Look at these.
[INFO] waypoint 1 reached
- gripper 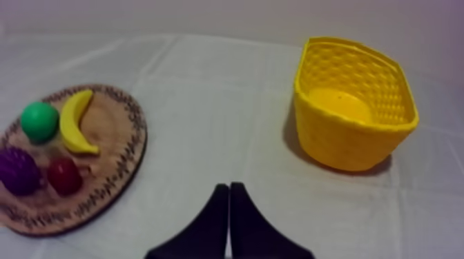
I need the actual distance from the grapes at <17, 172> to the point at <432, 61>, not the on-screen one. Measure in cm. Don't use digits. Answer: Eighty-nine centimetres.
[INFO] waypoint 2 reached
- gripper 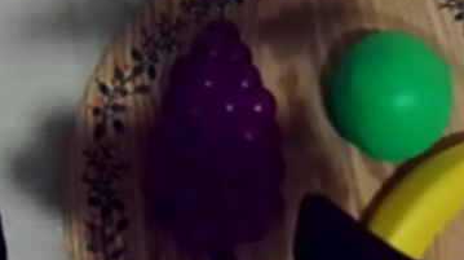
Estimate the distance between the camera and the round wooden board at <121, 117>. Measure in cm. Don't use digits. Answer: Twenty-five centimetres.
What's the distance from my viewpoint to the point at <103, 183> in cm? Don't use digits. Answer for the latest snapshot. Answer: Twenty-five centimetres.
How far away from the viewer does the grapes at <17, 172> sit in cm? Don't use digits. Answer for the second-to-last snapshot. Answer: Twenty-seven centimetres.
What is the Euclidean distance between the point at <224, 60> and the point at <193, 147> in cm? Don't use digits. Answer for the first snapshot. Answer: Twenty-four centimetres.
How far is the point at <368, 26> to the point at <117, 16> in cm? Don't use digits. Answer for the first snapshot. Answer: Sixty-three centimetres.
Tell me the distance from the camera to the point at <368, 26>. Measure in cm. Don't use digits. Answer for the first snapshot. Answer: Fifty-five centimetres.
